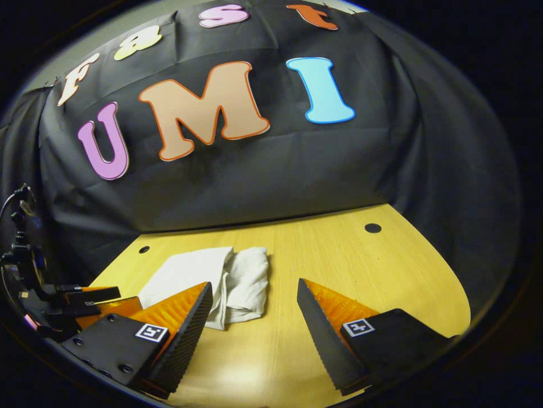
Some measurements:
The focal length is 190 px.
What's the depth to the spot at pixel 270,207? Round it. Reply in plain English. -> In camera coordinates, the spot at pixel 270,207 has a depth of 25 in.
The trousers at 223,277: less than 8 in from camera? -> No
Quick one: depth of the desk at 369,272? Round it. Reply in plain English. -> The desk at 369,272 is at a depth of 14 in.
depth of the spot at pixel 125,221
Round it. Reply in plain English. -> The range from the camera to the spot at pixel 125,221 is 25 in.
Tell me the distance from the viewpoint to the spot at pixel 323,84. Round it. Reply in plain English. -> The estimated depth of the spot at pixel 323,84 from the camera is 17 in.
How far away does the spot at pixel 148,175 sit from the point where this was shot? Round it. Reply in plain English. -> The distance from the camera to the spot at pixel 148,175 is 21 in.
Kindly provide the distance between the desk at 369,272 and the spot at pixel 148,175. Round it. Reply in plain English. -> The Euclidean distance from the desk at 369,272 to the spot at pixel 148,175 measures 30 in.
Measure the straight-line distance from the trousers at 223,277 to the spot at pixel 379,121. Round it. Reply in plain English. -> The straight-line distance between the trousers at 223,277 and the spot at pixel 379,121 is 27 in.
